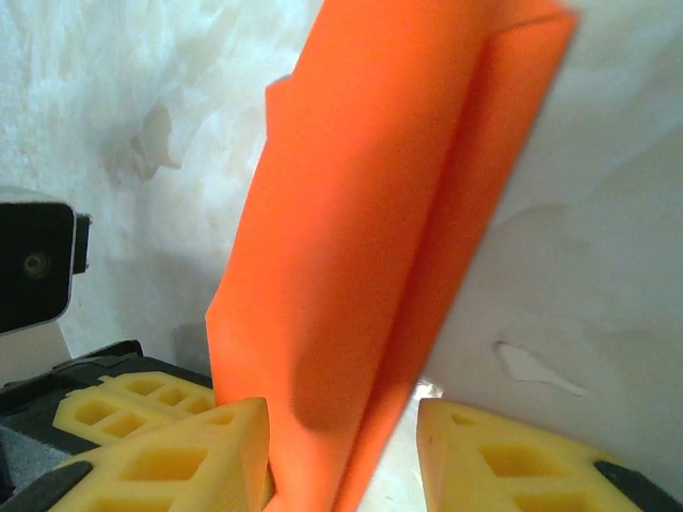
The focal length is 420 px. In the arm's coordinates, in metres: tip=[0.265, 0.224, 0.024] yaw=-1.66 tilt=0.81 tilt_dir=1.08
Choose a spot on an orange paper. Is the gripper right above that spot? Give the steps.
Orange paper: at (401, 116)
Going straight down, the gripper lands at: (368, 405)
Gap right in the picture ≈ 0.008 m
Gap up in the picture ≈ 0.065 m
Picture right, in the arm's axes = (cos(yaw), sin(yaw)) = (cos(-1.66), sin(-1.66)) = (-0.089, -0.996)
Picture up, in the arm's axes = (-sin(yaw), cos(yaw)) = (0.996, -0.089)
Move = gap right · picture right + gap up · picture up = 0.008 · (-0.089, -0.996) + 0.065 · (0.996, -0.089) = (0.064, -0.014) m
New position = tip + move = (0.265, 0.224) + (0.064, -0.014) = (0.329, 0.210) m
Distance to move = √(0.064² + (-0.014)²) = 0.066 m
Lined up (within 0.02 m)? 0.066 ≥ 0.02, so no
